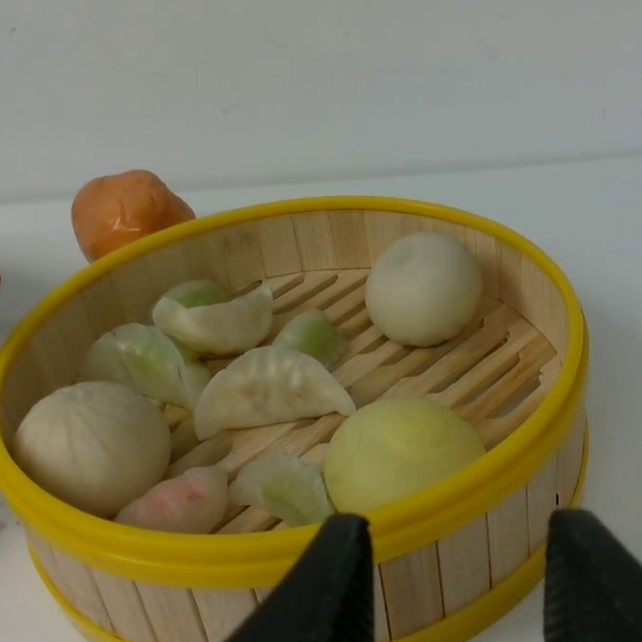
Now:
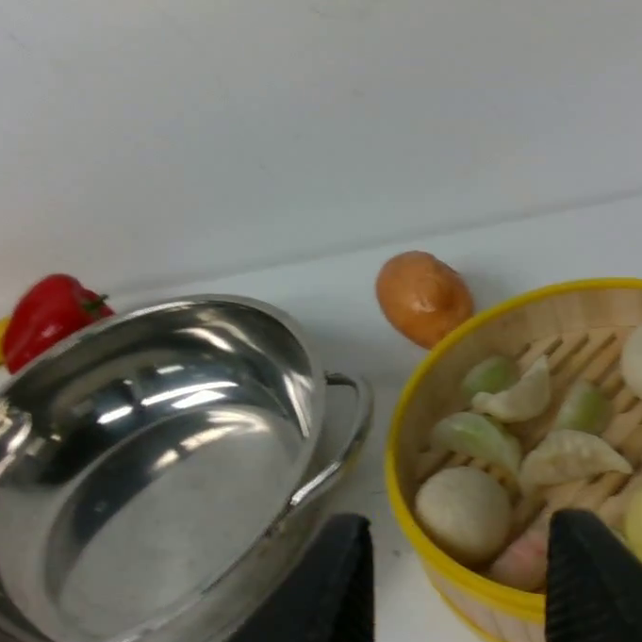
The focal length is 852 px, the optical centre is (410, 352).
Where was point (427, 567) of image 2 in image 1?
[1, 503]
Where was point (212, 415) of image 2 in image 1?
out of view
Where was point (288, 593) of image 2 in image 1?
on the gripper
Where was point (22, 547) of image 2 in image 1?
out of view
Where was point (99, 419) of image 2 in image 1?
out of view
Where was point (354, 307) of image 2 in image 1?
[58, 250]
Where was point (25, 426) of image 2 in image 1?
out of view
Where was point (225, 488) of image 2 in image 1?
out of view
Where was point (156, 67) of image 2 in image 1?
out of view
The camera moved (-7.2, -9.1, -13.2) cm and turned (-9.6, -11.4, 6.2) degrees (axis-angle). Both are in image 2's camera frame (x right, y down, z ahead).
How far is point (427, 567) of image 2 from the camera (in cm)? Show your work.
In image 1: (1, 503)
Lens distortion: small
Without the rotation = (1, 503) rotated by (9.6, 11.4, -6.2) degrees = (208, 384)
Parallax in x = 208 − 427 = -219 px
Pixels from centre = 208 − 410 = -202 px
Depth = (focal length × move right − pixels from centre × move ahead) ÷ parallax = (852 × (-7.2) − (-202) × (-13.2)) ÷ (-219) = (-6134.4 − 2666.4) ÷ (-219) = -8800.8 ÷ (-219) = 40.2 cm
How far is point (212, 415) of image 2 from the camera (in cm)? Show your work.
In image 1: out of view, so can't triangulate
Depth ≈ 54.8 cm
